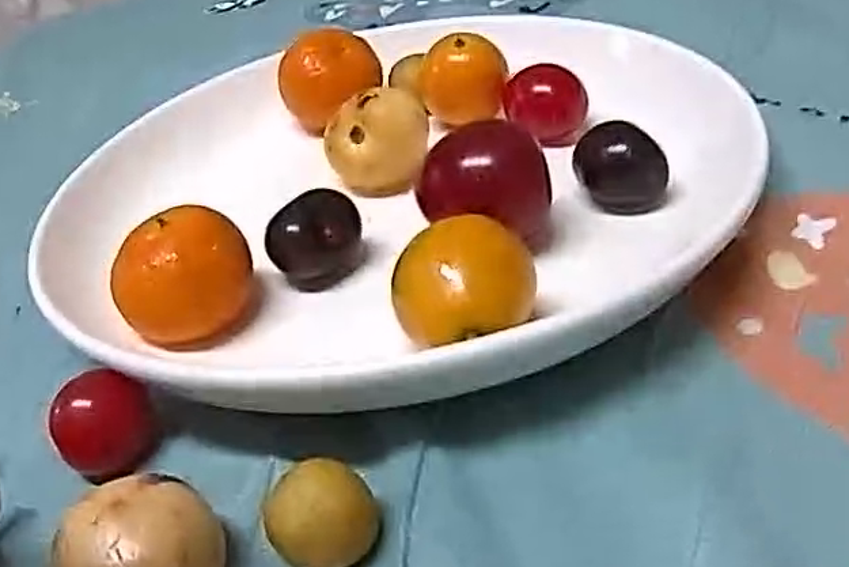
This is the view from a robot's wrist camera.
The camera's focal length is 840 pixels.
Prompt: Sweeping your eyes across from the left edge, would the smooth orange fruit located at x=181, y=275 be seen before or after the midpoint?
a: before
b: after
Response: a: before

Prompt: Suppose a robot drags the smooth orange fruit located at x=181, y=275 a little to the left. Relative to the image, is that away from the centre or toward the centre?
a: toward the centre
b: away from the centre
Response: b: away from the centre

Prompt: If you convert top-origin pixel y to y-up coordinates using y' = height - y, which has the larger y', the smooth orange fruit located at x=181, y=275 or the small yellow-green fruit located at x=317, y=514?
a: the smooth orange fruit
b: the small yellow-green fruit
Response: a: the smooth orange fruit

Prompt: Would a hand coming straight in from the right edge of the frame pass the red tomato located at x=98, y=416's horizontal position before reaching the small yellow-green fruit located at x=317, y=514's?
a: yes
b: no
Response: b: no

Prompt: Scanning the photo from left to right, which object comes up first: the red tomato located at x=98, y=416 or the small yellow-green fruit located at x=317, y=514?
a: the red tomato
b: the small yellow-green fruit
Response: a: the red tomato

Prompt: Which of the smooth orange fruit located at x=181, y=275 or the small yellow-green fruit located at x=317, y=514 would a wiper moving upward from the image's bottom border reach sooner?
a: the smooth orange fruit
b: the small yellow-green fruit
Response: b: the small yellow-green fruit

